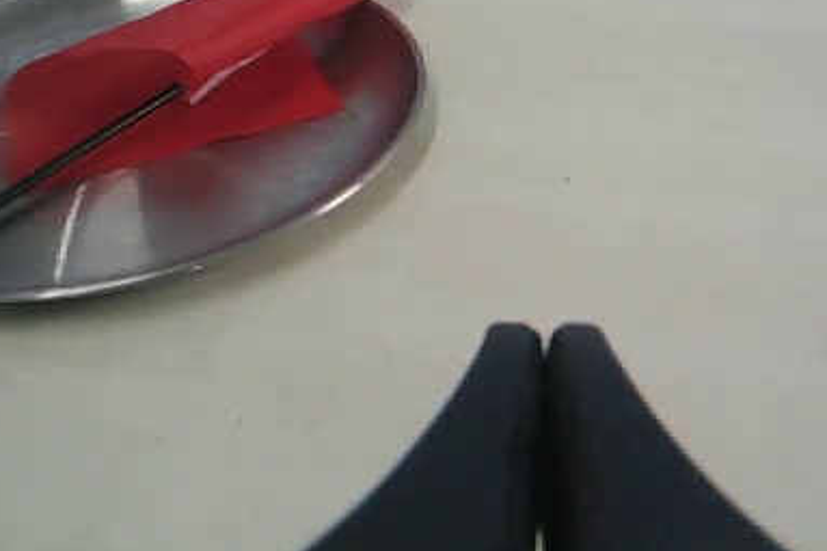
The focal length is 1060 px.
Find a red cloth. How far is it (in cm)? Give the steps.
Position in the image: (227, 46)
Opposite edges: (176, 4), (232, 138)
Size in pixels = sqrt((232 - 176)^2 + (138 - 4)^2) = 145 px
Real size ≈ 6.8 cm
Distance from the camera = focal length * real size / size in pixels = 1060 * 6.8 / 145 = 49.7 cm
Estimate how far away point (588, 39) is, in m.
0.56
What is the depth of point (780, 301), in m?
0.39
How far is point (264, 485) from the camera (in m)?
0.32
